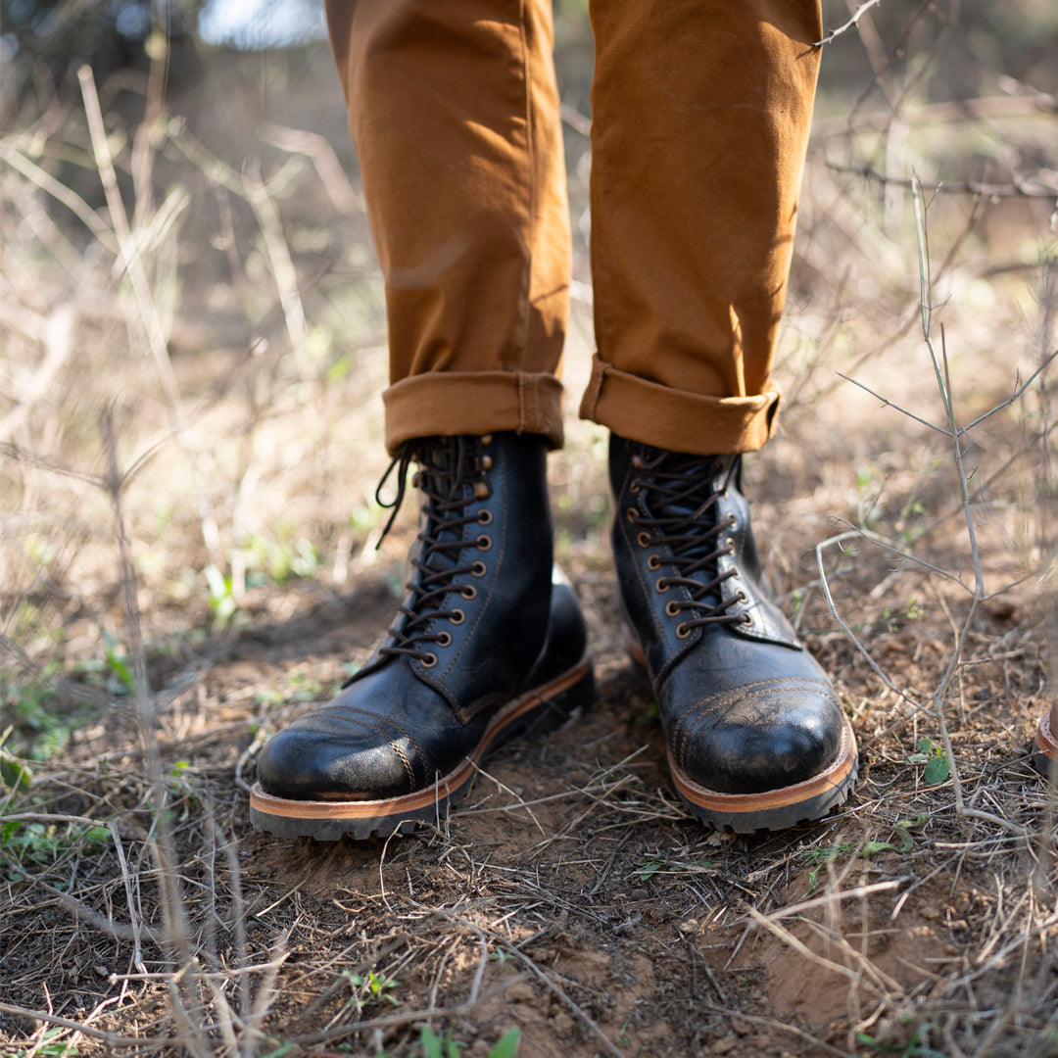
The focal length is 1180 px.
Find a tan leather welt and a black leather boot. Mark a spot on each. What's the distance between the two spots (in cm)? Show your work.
Tan leather welt: pixel (431, 792), depth ≈ 70.9 cm
Black leather boot: pixel (440, 656), depth ≈ 74.5 cm
Offset across the image ≈ 7.7 cm
Depth offset = 74.5 − 70.9 = 3.6 cm
Distance = √(offset across the image² + depth offset²) = √(7.7² + 3.6²) = 8.5 cm
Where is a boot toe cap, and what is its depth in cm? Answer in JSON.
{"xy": [759, 736], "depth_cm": 65.7}
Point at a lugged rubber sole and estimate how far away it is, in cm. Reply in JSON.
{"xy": [440, 792], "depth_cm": 71.7}
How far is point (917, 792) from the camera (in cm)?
66.3
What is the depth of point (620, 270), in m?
0.725
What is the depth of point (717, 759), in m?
0.665
